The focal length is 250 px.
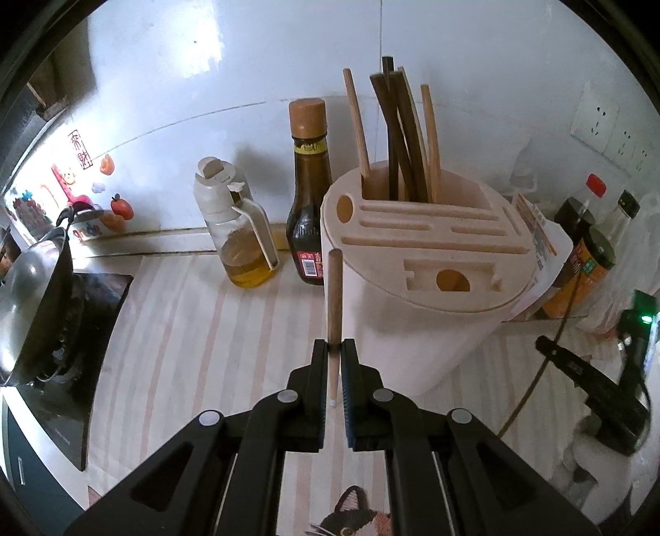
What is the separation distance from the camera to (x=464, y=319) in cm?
10.5

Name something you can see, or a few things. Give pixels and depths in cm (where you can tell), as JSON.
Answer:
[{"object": "dark chopstick", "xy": [533, 385], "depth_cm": 24.8}, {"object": "cream utensil holder", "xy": [417, 313], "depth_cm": 11.0}, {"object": "stove", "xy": [102, 330]}, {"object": "oil dispenser", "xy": [239, 235], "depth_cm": 27.9}, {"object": "light wooden chopstick", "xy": [334, 297]}, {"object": "brown sauce bottle", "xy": [308, 198], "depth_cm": 24.4}]

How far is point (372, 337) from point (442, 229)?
7.6 centimetres

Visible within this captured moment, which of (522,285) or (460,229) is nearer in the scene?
(522,285)

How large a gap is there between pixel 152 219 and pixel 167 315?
175 mm

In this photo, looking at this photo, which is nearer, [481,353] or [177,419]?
[177,419]

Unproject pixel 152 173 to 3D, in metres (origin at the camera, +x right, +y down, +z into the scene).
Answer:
(-0.259, -0.158, 0.277)

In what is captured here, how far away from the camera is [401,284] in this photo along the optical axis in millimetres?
113

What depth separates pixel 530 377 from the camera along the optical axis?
25.6 centimetres

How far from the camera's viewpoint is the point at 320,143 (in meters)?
0.200

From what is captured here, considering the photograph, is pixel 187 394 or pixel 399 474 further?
pixel 187 394

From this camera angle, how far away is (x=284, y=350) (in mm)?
301

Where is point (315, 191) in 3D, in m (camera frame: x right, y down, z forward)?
(-0.015, -0.089, 0.237)

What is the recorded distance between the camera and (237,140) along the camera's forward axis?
24.8 centimetres

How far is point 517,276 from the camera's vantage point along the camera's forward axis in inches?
4.30

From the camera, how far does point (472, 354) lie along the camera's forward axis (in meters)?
0.286

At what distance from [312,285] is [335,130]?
20.7cm

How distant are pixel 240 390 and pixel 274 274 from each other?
0.561 ft
